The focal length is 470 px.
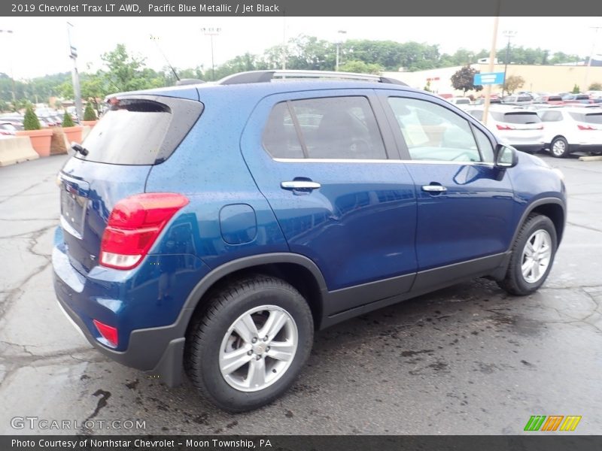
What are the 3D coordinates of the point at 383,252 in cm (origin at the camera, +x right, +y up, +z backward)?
(55, -18, -311)

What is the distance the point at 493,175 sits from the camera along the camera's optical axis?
3.76m

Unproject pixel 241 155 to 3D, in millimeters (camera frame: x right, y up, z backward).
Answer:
(-327, 385, -2566)

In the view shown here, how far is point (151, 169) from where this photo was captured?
2.38m

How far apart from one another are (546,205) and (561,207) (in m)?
0.17

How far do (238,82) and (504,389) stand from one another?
2.50 metres

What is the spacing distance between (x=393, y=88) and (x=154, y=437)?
270cm

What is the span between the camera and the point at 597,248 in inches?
230

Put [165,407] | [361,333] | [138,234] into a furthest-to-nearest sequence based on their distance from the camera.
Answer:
[361,333] → [165,407] → [138,234]

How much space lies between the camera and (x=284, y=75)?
303 cm

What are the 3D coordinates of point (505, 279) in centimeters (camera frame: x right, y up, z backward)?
(182, -49, -419)

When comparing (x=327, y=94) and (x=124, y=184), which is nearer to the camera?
(x=124, y=184)

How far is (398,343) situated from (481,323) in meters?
0.81

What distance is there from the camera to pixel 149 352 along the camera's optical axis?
7.86 ft

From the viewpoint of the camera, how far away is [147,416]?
2.70 m

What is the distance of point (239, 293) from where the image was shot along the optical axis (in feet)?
8.36

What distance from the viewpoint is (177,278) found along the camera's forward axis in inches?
92.1

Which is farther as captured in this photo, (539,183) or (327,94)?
(539,183)

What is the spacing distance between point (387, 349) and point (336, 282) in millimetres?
840

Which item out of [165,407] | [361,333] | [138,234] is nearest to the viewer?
[138,234]

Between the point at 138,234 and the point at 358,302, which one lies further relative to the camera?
the point at 358,302

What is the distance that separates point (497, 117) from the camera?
16.7 m

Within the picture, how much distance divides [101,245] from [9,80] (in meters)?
90.6
